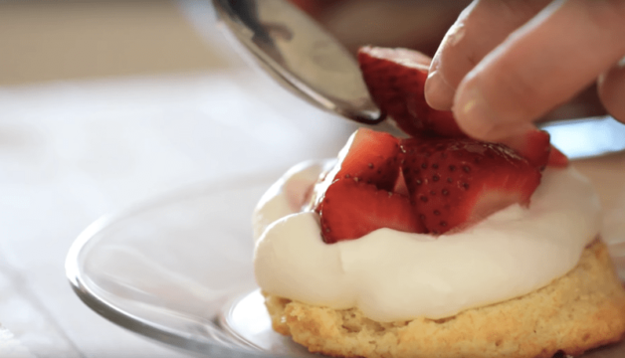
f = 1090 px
Query: Quick one: the pile of strawberry slice @ 422,162 nearer the lens than the spot at 208,259? Format: JSON
Result: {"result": true}
Query: i need the depth for the sliced strawberry @ 464,180
(in centimeters) Round it. Format: JSON
Result: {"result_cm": 22}
Query: What's the distance from my viewpoint to the spot at 549,243 (centimeters)? Round it. Format: JSON
Result: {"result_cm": 23}
Query: distance camera the spot at 571,204
(in centimeters) Round it. Format: JSON
Result: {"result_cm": 24}
Query: Checking: how far is the spot at 576,79 from my camera right now (centimeters)? Round it. Format: JSON
Result: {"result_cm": 18}
Query: From the sliced strawberry @ 464,180, how far is the spot at 576,79 (centimeters)? Round it. Format: JSON
Result: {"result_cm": 5}
Query: Distance between the pile of strawberry slice @ 422,162 and the spot at 208,259 please
(in centimeters) Round it. Format: JSON
Result: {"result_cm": 7}
